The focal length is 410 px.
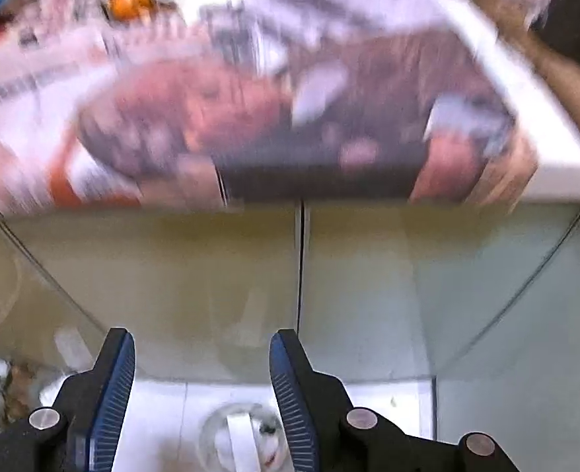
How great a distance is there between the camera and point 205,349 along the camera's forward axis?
27.15 inches

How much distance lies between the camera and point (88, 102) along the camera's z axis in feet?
1.127

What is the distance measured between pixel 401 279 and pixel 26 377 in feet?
3.100

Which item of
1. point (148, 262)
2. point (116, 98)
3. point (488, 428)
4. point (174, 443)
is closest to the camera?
point (116, 98)

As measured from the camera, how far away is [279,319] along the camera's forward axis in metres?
0.573

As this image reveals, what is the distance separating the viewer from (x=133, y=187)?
29.7cm

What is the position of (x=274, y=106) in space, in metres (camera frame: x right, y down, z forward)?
(-0.010, -0.105, 0.322)

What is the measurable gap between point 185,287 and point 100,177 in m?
0.224

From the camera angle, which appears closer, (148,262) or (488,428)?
(148,262)

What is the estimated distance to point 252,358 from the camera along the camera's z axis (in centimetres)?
73.0

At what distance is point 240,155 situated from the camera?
29.1cm

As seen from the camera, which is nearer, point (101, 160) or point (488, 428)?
point (101, 160)

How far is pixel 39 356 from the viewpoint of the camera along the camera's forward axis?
2.654 feet

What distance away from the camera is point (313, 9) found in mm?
434

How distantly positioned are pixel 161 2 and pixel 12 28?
0.311 meters

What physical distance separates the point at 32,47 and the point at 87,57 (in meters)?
0.142

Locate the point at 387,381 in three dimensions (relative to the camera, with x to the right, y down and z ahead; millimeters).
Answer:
(242, 336, 904)

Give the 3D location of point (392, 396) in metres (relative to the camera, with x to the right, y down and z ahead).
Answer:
(0.259, 0.375, 0.907)

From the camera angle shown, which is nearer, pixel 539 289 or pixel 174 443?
pixel 539 289

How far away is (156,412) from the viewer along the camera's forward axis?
0.875 m

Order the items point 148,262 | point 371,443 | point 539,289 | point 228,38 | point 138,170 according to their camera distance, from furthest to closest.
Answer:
1. point 539,289
2. point 148,262
3. point 228,38
4. point 138,170
5. point 371,443

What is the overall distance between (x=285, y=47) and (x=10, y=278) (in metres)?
0.474

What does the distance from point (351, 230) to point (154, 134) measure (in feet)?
0.658
